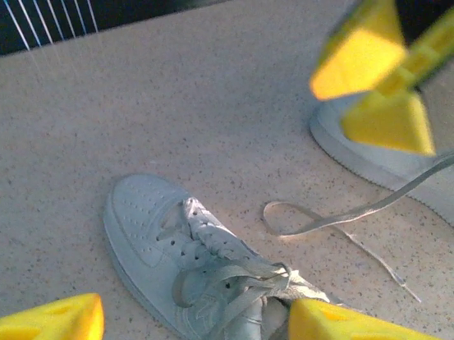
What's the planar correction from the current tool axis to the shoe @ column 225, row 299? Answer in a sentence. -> The in-plane displacement from the gripper axis to the shoe @ column 225, row 299 amounts to 19 mm to the right and 82 mm down.
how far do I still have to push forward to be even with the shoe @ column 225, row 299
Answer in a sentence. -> The along-axis distance from the fingertips to the shoe @ column 225, row 299 works out to 89 mm.
